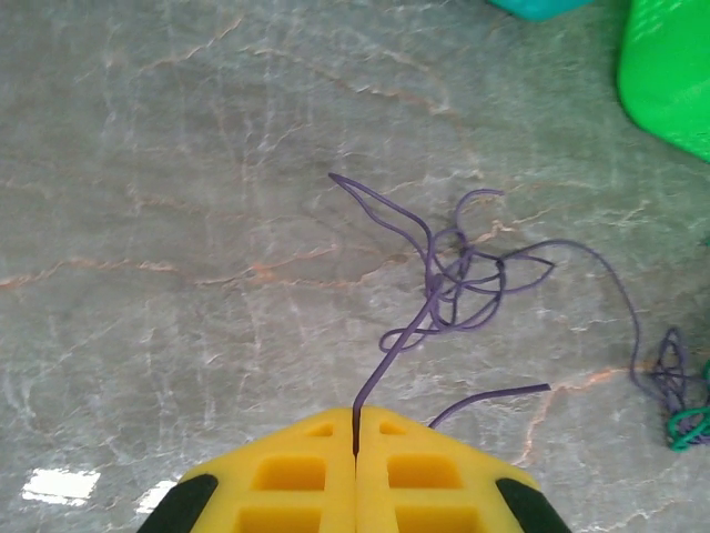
Of the spot at [511, 204] and the spot at [64, 71], the one sitting further away is the spot at [511, 204].
Of the spot at [377, 453] and the spot at [323, 252], the one sitting further away is the spot at [323, 252].
Of the spot at [625, 356] and the spot at [20, 338], the one sitting further away is the spot at [625, 356].
The distance from the camera to the spot at [340, 78] comes out to 20.6 cm.
From the spot at [340, 78] to the spot at [64, 71] it is 11.4 cm.
